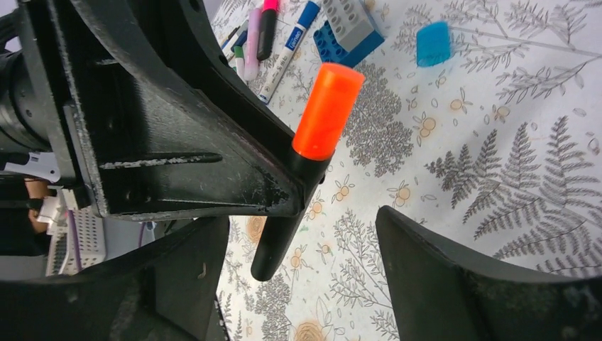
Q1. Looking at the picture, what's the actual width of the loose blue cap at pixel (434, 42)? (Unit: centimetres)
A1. 2.6

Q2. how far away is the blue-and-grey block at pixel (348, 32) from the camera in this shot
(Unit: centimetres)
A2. 28.5

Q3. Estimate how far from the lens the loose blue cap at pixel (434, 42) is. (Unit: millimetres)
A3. 250

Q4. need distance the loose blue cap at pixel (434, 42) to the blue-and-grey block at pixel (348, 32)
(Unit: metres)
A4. 0.078

